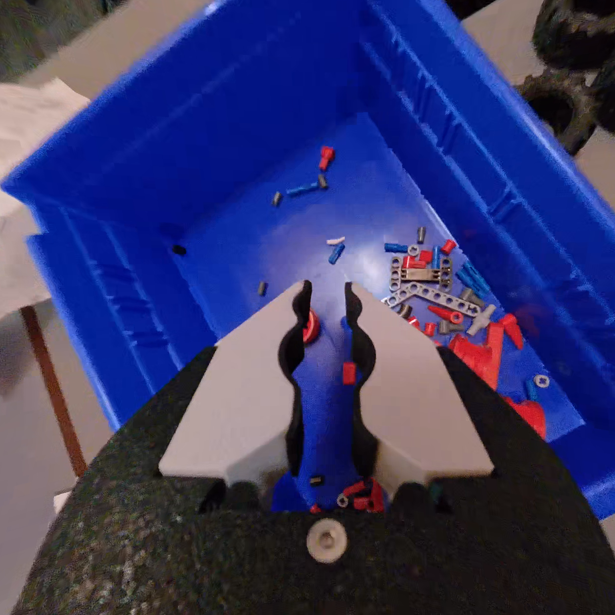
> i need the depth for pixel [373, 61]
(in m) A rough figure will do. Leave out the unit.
0.19
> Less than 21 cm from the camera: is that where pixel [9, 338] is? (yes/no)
no
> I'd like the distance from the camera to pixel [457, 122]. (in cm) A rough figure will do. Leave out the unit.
15
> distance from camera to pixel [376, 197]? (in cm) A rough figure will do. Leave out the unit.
23
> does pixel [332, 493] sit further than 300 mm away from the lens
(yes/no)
no
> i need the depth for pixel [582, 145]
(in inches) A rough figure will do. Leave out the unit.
7
